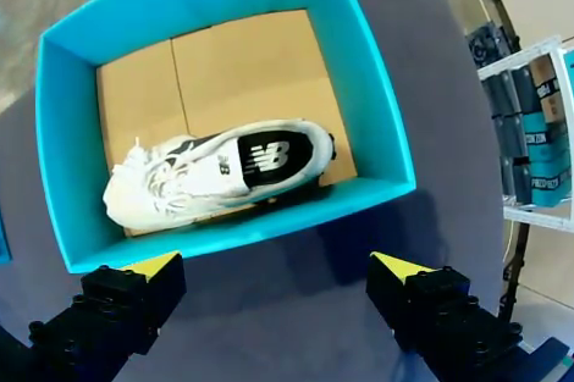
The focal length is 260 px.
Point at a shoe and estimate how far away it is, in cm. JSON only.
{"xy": [182, 181], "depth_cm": 24.3}
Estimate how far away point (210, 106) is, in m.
0.34
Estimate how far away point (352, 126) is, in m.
0.32
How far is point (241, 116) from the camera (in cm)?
34.1
